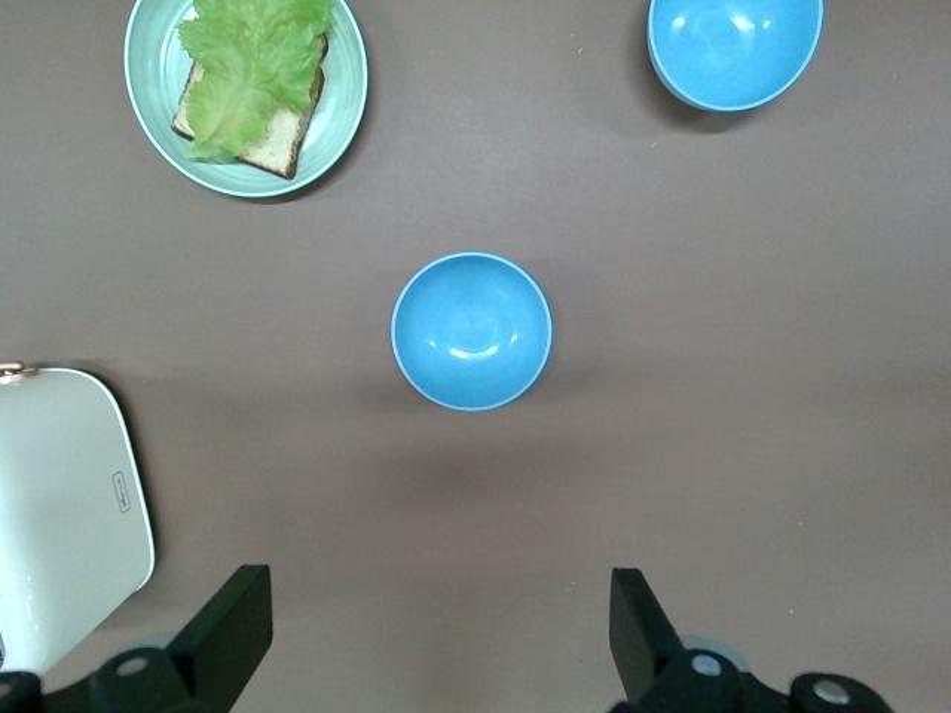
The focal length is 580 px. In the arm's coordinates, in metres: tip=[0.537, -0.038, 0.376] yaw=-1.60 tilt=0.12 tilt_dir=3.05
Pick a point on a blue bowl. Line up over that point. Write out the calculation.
Blue bowl: at (470, 333)
Spot straight below the gripper: (471, 346)
Offset right in the picture: about -0.001 m
Offset up in the picture: about 0.012 m
Picture right, in the arm's axes = (cos(yaw), sin(yaw)) = (cos(-1.60), sin(-1.60)) = (-0.029, -1.000)
Picture up, in the arm's axes = (-sin(yaw), cos(yaw)) = (1.000, -0.029)
Move = offset right * picture right + offset up * picture up = -0.001 * (-0.029, -1.000) + 0.012 * (1.000, -0.029) = (0.012, 0.001) m
Goal = tip + move = (0.537, -0.038) + (0.012, 0.001) = (0.549, -0.037) m
Length of the move = sqrt(0.012^2 + 0.001^2) = 0.012 m
Lined up before moving (within 0.02 m)? 0.012 < 0.02, so yes
